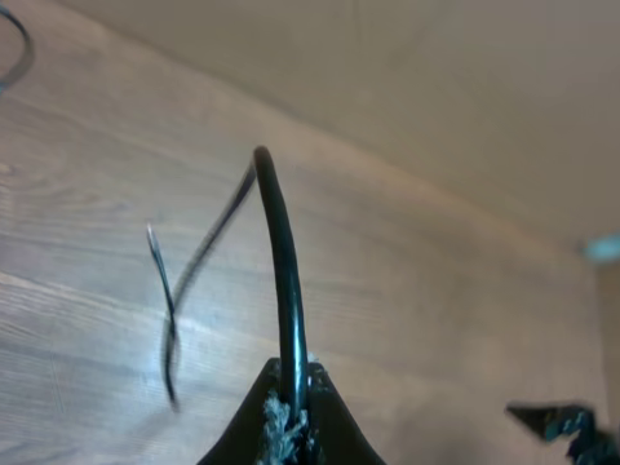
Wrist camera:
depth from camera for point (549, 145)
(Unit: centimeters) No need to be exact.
~69 centimeters
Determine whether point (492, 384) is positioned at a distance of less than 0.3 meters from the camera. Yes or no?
no
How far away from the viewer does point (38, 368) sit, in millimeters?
~446 millimeters
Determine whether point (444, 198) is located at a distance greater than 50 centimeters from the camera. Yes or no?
yes
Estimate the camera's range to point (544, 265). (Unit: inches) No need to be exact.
~37 inches
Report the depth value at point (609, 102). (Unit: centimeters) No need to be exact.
~59 centimeters
